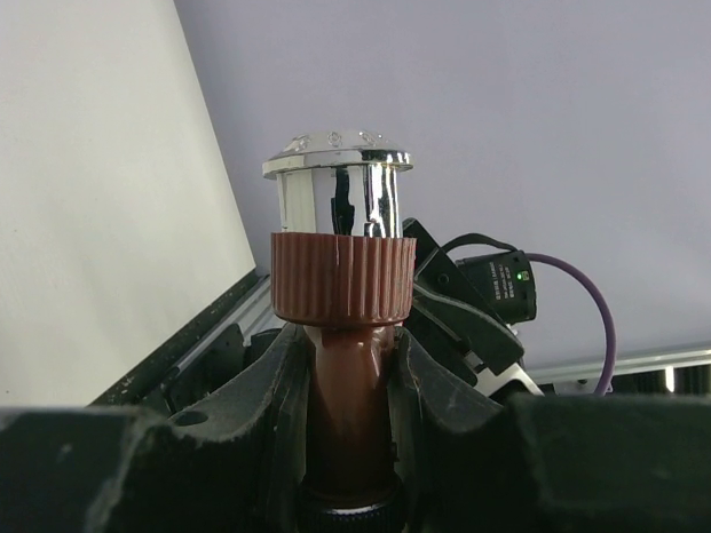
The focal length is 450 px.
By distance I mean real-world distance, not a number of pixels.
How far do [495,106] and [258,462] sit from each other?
773mm

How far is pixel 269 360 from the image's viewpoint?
0.102 meters

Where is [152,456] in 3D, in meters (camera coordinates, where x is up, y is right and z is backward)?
(-0.015, -0.016, -0.035)

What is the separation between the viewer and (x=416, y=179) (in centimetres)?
78.8

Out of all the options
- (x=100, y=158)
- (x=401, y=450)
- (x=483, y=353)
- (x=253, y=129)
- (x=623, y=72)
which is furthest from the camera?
(x=253, y=129)

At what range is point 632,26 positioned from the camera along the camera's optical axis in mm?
669

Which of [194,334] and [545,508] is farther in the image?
[194,334]

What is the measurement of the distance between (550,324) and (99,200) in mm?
744

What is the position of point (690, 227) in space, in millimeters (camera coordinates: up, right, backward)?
(66, 558, -734)

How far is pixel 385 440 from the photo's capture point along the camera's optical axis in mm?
103

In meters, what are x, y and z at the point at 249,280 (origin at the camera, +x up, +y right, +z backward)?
(-0.026, -0.190, -0.804)

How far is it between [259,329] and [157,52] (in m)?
0.452

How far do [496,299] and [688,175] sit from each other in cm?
60.7

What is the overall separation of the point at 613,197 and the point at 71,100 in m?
0.779

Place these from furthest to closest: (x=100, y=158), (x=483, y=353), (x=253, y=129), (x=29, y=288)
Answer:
1. (x=253, y=129)
2. (x=100, y=158)
3. (x=29, y=288)
4. (x=483, y=353)

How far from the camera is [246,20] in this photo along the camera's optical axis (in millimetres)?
761

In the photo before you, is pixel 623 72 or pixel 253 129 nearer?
pixel 623 72

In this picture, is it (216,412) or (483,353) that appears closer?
(216,412)

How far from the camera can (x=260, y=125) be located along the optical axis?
80.8 cm

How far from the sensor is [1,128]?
0.389 metres

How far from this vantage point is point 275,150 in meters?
0.817

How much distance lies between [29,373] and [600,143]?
809mm

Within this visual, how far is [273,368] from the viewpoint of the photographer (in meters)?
0.097
